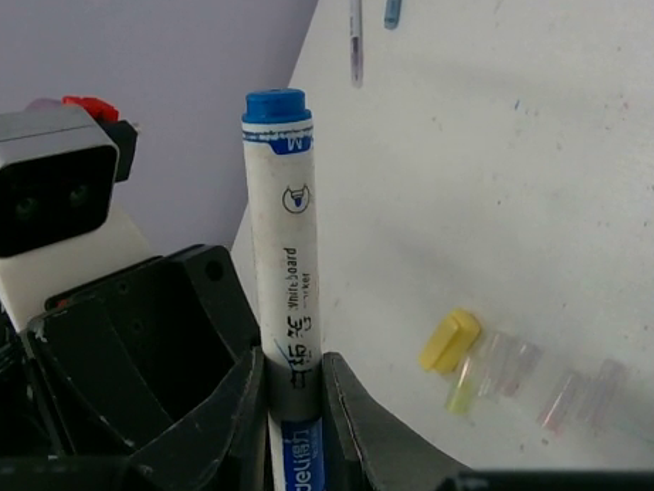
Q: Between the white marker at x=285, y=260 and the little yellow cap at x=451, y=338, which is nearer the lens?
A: The white marker
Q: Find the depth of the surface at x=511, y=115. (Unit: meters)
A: 0.363 m
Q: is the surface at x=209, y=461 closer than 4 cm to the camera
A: No
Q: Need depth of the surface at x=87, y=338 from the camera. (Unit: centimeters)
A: 16.8 cm
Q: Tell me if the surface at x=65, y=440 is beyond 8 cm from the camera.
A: Yes
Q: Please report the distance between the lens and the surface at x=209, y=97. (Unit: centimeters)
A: 66.4 cm
